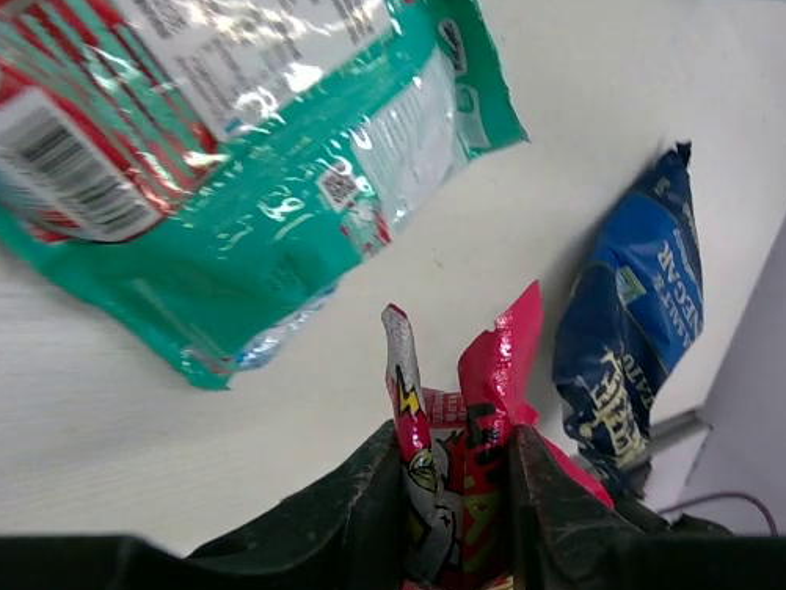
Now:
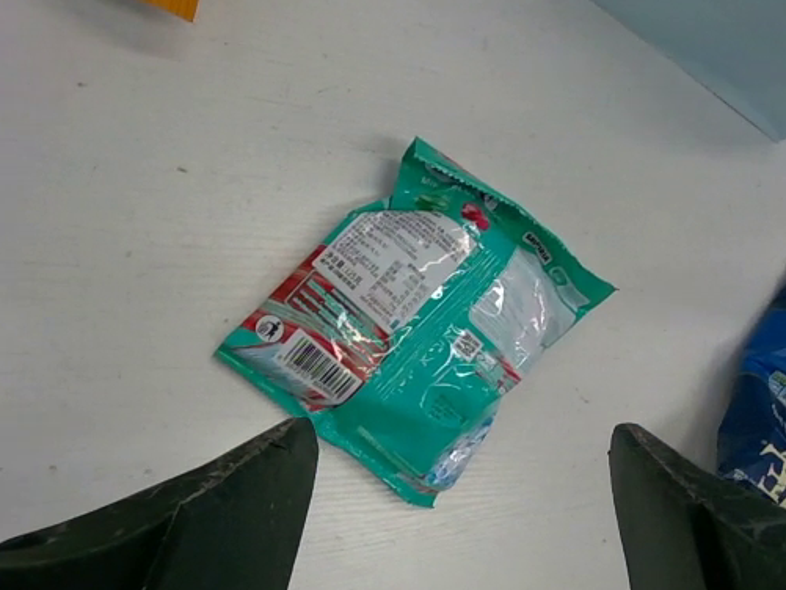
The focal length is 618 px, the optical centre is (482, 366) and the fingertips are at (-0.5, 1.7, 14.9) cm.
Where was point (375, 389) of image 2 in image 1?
[182, 232]
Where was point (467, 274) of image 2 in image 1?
[366, 70]
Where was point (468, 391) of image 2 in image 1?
[324, 253]
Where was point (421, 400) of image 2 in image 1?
[256, 260]
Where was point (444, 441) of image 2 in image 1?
[274, 317]
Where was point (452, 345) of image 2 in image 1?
[318, 182]
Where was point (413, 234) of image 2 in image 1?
out of view
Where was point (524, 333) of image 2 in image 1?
[415, 181]
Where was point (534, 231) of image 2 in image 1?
[461, 22]
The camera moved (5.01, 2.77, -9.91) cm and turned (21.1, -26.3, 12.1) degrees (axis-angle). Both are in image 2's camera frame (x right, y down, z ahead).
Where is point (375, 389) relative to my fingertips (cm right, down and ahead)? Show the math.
In image 1: (182, 232)
Lens distortion: small
With the camera's turn undone = (182, 232) rotated by (-21.1, 26.3, -12.1) degrees = (491, 497)
Disparity in x = 491 - 375 = 116 px
Pixels from centre = 491 - 482 = 9 px
Depth = (focal length * move right - pixels from centre * move ahead) / disparity = (618 * 5.01 - 9 * (-9.91)) / 116 = (3096.18 - (-89.19)) / 116 = 3185.37 / 116 = 27.5 cm
Right of the camera = (x - centre x) * depth / focal length = (375 - 482) * 27.5 / 618 = -4.8 cm
Down from the camera = (y - centre y) * depth / focal length = (389 - 366) * 27.5 / 618 = 1.0 cm
Offset = (right, down, depth) - fingertips = (-4.8, 1.0, 27.5) - (-0.5, 1.7, 14.9) = (-4.3, -0.7, 12.6) cm
Between the fingers? no
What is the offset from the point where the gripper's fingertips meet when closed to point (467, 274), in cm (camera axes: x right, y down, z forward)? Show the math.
In image 1: (366, 70)
Lens distortion: small
With the camera's turn undone = (366, 70) rotated by (-21.1, 26.3, -12.1) degrees = (622, 317)
Disparity in x = 622 - 467 = 155 px
Pixels from centre = 622 - 482 = 140 px
Depth = (focal length * move right - pixels from centre * move ahead) / disparity = (618 * 5.01 - 140 * (-9.91)) / 155 = (3096.18 - (-1387.4)) / 155 = 4483.58 / 155 = 28.9 cm
Right of the camera = (x - centre x) * depth / focal length = (467 - 482) * 28.9 / 618 = -0.7 cm
Down from the camera = (y - centre y) * depth / focal length = (274 - 366) * 28.9 / 618 = -4.3 cm
Offset = (right, down, depth) - fingertips = (-0.7, -4.3, 28.9) - (-0.5, 1.7, 14.9) = (-0.2, -6.0, 14.0) cm
Between the fingers? no
